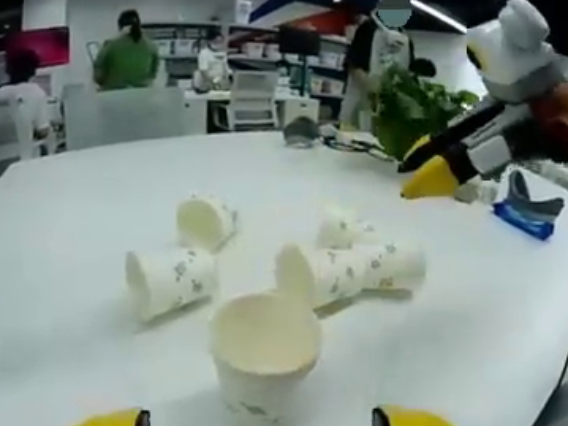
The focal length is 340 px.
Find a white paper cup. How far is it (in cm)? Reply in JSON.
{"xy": [168, 279], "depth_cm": 31.4}
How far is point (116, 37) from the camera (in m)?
1.770
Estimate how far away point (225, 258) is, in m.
0.446
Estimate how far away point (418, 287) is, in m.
0.411
